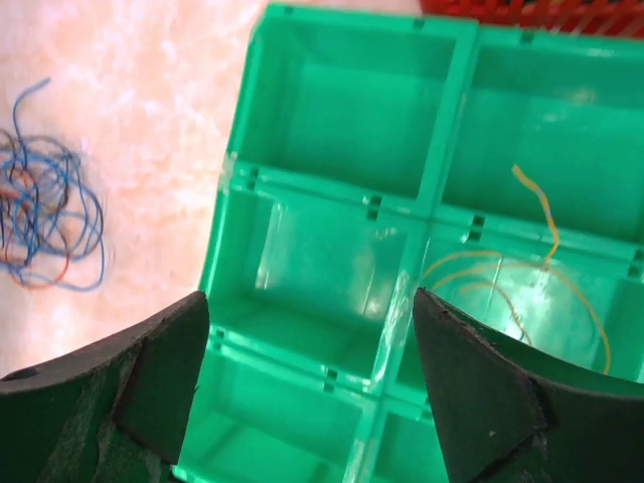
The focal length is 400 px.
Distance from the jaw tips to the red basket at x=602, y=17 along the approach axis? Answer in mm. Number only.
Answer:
174
